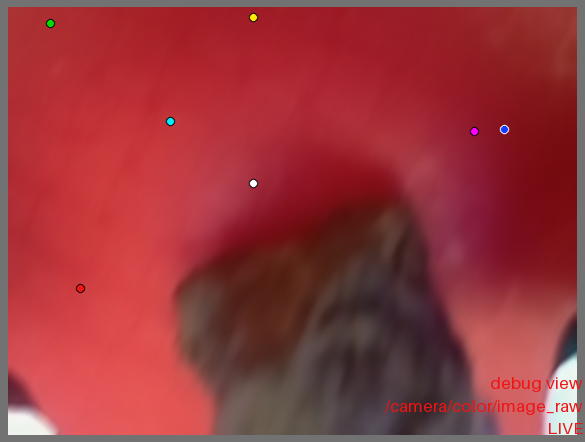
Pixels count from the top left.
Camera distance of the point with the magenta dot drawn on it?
74 mm.
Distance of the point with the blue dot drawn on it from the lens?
74 mm.
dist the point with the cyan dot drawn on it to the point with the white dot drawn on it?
12 mm.
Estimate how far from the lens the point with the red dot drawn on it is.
85 mm.
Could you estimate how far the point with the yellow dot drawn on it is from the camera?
72 mm.
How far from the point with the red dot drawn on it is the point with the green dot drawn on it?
33 mm.
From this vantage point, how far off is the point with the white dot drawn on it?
78 mm.
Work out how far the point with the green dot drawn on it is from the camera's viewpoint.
75 mm.
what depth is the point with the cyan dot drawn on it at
77 mm.
